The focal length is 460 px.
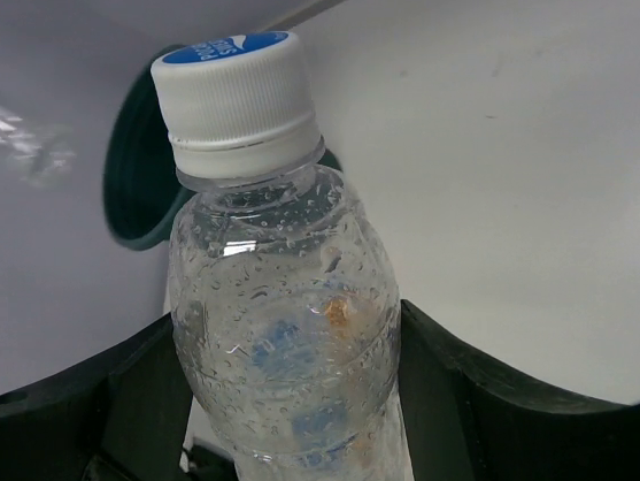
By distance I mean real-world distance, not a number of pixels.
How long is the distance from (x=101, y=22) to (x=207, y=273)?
34.87 inches

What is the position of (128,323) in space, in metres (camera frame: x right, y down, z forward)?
(-0.367, 0.159, 0.855)

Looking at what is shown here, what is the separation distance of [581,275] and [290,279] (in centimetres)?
38.1

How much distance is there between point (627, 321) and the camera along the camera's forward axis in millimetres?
379

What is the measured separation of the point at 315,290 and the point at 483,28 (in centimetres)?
51.6

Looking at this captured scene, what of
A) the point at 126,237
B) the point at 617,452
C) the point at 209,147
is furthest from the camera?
the point at 126,237

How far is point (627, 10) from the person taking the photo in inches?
16.76

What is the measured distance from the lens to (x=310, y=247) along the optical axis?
0.12 meters

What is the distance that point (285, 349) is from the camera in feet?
0.38

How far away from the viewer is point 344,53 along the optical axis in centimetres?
68.0

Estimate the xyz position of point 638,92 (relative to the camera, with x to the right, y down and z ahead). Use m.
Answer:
(0.283, -0.131, 0.407)

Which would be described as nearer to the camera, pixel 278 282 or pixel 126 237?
pixel 278 282

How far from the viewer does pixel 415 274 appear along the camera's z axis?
1.729 ft

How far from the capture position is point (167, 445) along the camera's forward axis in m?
0.11

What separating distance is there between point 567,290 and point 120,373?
42.4 centimetres

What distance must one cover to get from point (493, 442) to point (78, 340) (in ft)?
2.84

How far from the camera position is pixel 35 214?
0.74 m

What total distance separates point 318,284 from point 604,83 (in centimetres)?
43.7

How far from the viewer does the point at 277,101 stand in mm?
102

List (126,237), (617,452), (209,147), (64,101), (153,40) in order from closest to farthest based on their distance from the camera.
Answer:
(617,452) < (209,147) < (126,237) < (64,101) < (153,40)

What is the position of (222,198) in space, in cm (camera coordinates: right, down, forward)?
(-2.5, -1.1, 11.6)

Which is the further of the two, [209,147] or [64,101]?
[64,101]

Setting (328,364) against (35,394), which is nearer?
(35,394)
